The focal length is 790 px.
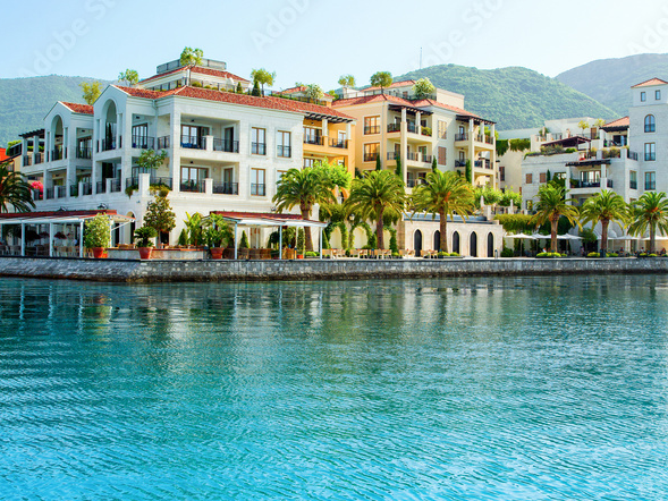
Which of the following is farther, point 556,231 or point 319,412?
point 556,231

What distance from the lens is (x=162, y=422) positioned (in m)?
12.5

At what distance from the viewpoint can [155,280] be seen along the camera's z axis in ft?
137

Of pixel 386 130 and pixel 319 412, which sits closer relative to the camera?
pixel 319 412

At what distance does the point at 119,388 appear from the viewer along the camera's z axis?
1491 cm

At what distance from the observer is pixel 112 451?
10984 mm

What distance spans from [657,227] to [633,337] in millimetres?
58290

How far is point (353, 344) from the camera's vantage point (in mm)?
20875

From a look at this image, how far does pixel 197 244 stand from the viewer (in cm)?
4888

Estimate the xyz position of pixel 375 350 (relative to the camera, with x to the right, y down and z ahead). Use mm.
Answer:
(1049, 2475, 19763)

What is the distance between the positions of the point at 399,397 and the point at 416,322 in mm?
12056

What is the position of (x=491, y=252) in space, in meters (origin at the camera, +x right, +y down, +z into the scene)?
(14.34, 0.15, 71.59)

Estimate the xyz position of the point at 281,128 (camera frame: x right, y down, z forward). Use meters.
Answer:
(-3.74, -8.80, 57.24)

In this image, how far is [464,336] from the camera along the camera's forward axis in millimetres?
22981

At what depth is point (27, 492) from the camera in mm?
9436

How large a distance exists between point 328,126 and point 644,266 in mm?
29336

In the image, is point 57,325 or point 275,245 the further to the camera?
point 275,245

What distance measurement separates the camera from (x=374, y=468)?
10.3m

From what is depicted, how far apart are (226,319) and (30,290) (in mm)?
14389

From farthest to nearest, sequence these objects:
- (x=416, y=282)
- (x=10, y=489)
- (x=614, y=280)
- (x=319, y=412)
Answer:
(x=614, y=280) → (x=416, y=282) → (x=319, y=412) → (x=10, y=489)

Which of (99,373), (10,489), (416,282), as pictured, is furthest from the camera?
(416,282)

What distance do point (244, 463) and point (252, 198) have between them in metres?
45.5

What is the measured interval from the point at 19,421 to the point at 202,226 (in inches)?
1471
